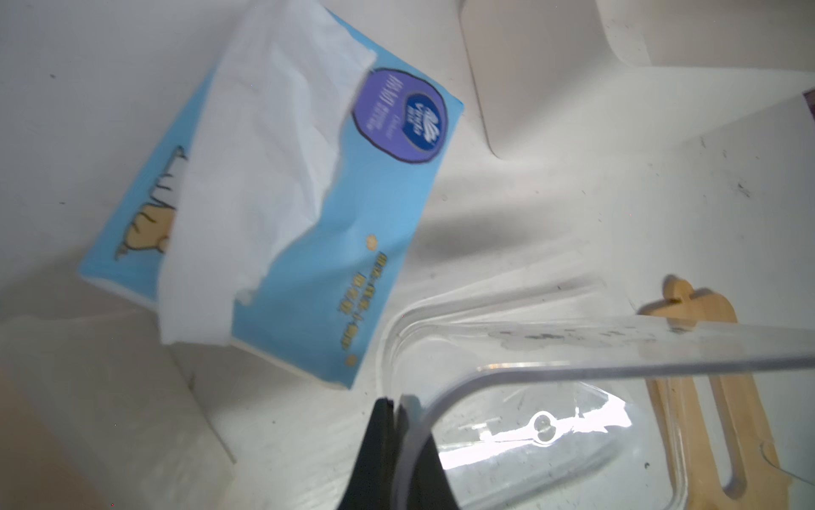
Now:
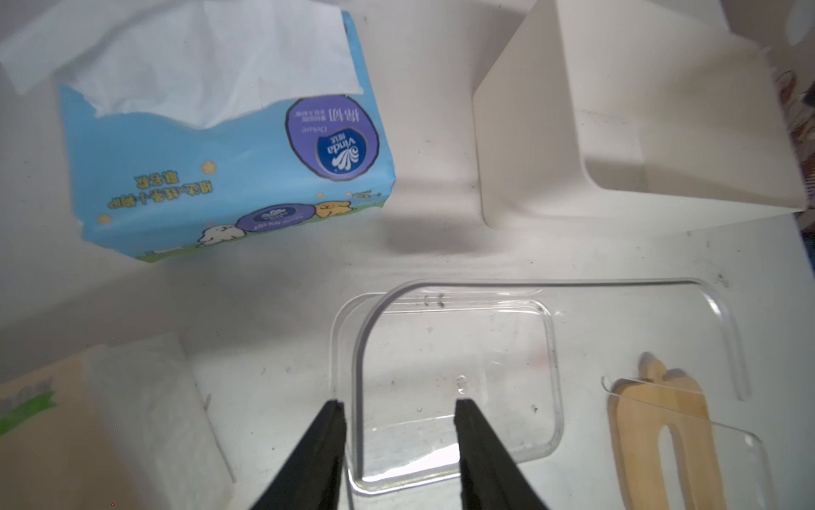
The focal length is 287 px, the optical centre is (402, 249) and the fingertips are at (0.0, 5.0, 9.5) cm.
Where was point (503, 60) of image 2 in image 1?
out of view
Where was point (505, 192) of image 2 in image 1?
[513, 109]
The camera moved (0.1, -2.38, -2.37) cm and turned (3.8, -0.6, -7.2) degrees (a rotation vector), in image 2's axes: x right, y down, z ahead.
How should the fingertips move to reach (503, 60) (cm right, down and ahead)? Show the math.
In image 1: out of view, so can't triangulate
Depth: about 20.5 cm
Right of the camera: about 7.2 cm
Down from the camera: about -12.7 cm
From the fingertips = (right, down, depth) - fingertips = (7.2, -12.7, 20.5) - (0.0, 5.0, 9.5) = (7.2, -17.7, 11.0) cm
Between the fingers? no
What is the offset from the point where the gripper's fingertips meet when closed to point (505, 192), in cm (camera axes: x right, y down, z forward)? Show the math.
In image 1: (513, 109)
Lens distortion: small
Corrected for the turn = (513, 109) rotated by (-3.8, 0.6, 7.2) degrees = (528, 146)
Disparity in y = 146 - 192 = -46 px
Pixels from centre = 146 - 249 = -103 px
Depth = (focal length * move down - pixels from centre * move ahead) / disparity = (287 * (-2.38) - (-103) * (-2.37)) / (-46) = (-683.06 - 244.11) / (-46) = -927.17 / (-46) = 20.2 cm
Right of the camera: about 7.3 cm
Down from the camera: about -3.8 cm
From the fingertips = (right, down, depth) - fingertips = (7.3, -3.8, 20.2) - (0.0, 5.0, 9.5) = (7.3, -8.8, 10.7) cm
Between the fingers? no
